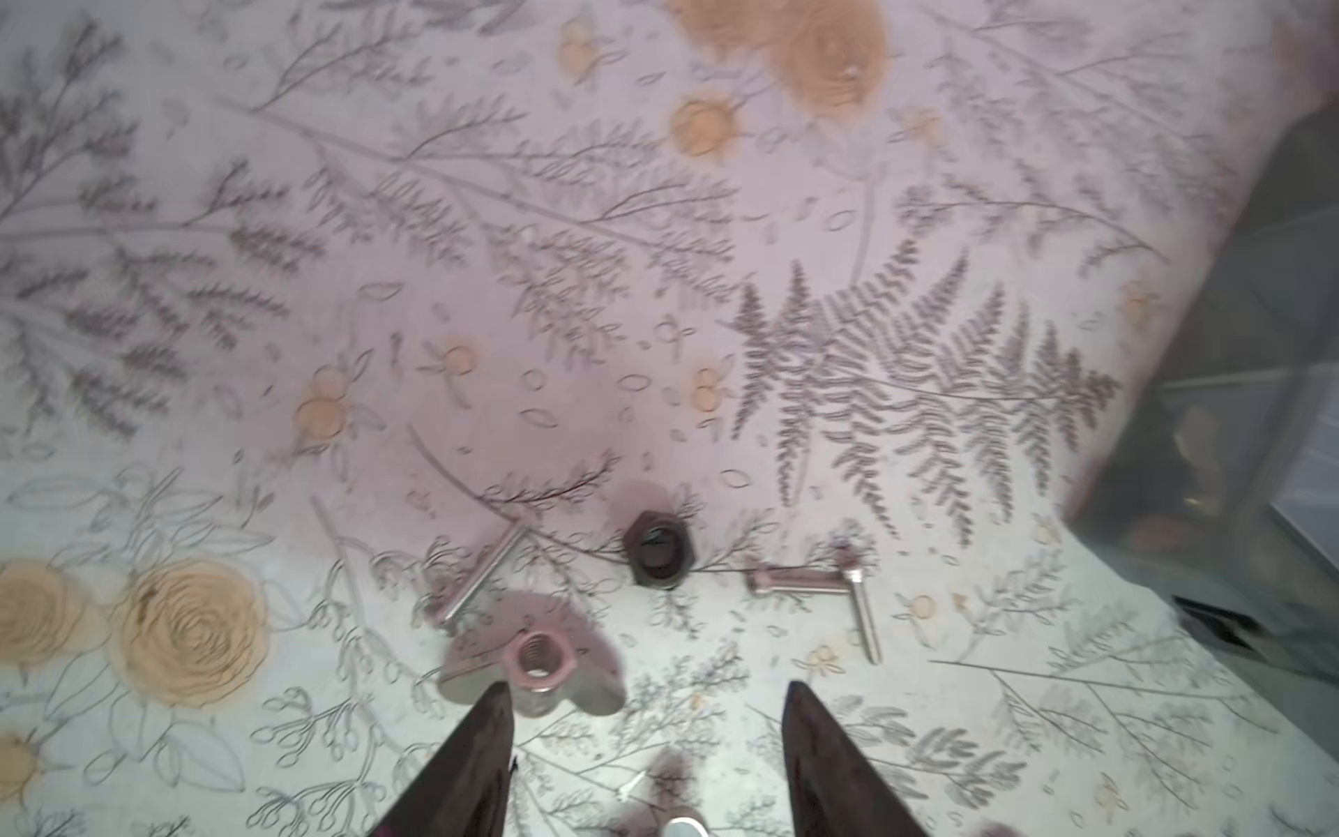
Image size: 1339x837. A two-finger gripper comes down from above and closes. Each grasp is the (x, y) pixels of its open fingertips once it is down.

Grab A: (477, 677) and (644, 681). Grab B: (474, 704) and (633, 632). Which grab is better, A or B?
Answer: B

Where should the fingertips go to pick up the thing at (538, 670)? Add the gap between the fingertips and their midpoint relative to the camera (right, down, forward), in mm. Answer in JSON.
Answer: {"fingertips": [[497, 722], [608, 621]], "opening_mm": 43, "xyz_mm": [-31, 68, 144]}

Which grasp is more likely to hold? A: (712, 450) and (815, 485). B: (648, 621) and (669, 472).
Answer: B

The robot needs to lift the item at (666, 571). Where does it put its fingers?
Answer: [[600, 592], [709, 500]]

